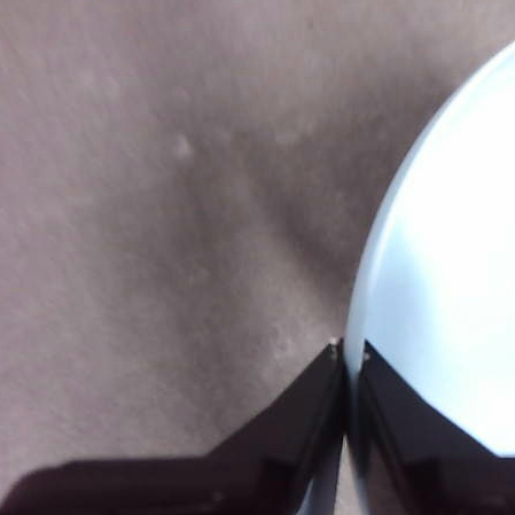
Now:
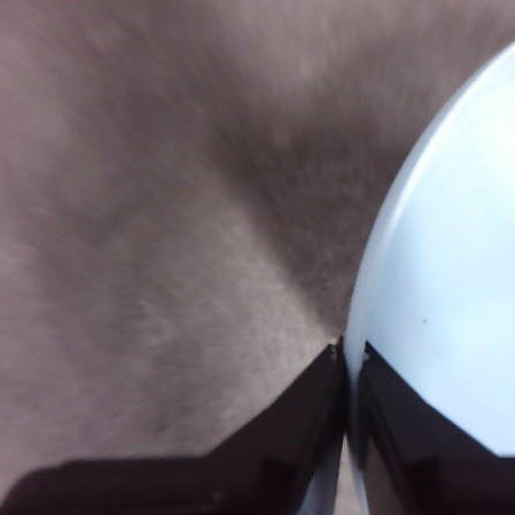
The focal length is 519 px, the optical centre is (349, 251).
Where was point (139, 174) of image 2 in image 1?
[285, 233]
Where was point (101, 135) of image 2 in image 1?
[264, 202]
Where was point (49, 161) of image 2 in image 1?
[225, 213]
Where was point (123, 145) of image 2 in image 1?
[278, 210]
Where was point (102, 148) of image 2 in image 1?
[263, 210]
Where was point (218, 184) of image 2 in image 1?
[340, 249]
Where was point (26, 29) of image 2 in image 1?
[228, 123]
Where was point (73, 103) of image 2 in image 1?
[250, 177]
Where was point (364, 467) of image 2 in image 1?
on the gripper
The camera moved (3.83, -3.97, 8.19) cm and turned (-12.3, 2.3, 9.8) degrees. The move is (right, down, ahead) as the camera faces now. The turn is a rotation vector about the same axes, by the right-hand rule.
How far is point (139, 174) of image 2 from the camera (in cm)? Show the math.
Match in image 1: (285, 233)
Lens distortion: small
With the camera's turn undone = (285, 233) rotated by (12.3, -2.3, -9.8) degrees = (250, 133)
Shift in x = 250 − 139 = 111 px
Pixels from centre = 250 − 349 = -99 px
Depth = (focal length × move right − pixels from centre × move ahead) ÷ shift = (519 × 3.83 − (-99) × 8.19) ÷ 111 = (1987.77 − (-810.81)) ÷ 111 = 2798.58 ÷ 111 = 25.2 cm
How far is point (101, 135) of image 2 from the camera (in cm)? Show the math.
Match in image 1: (264, 202)
Lens distortion: small
With the camera's turn undone = (264, 202) rotated by (12.3, -2.3, -9.8) degrees = (221, 103)
Shift in x = 221 − 101 = 120 px
Pixels from centre = 221 − 349 = -128 px
Depth = (focal length × move right − pixels from centre × move ahead) ÷ shift = (519 × 3.83 − (-128) × 8.19) ÷ 120 = (1987.77 − (-1048.32)) ÷ 120 = 3036.09 ÷ 120 = 25.3 cm
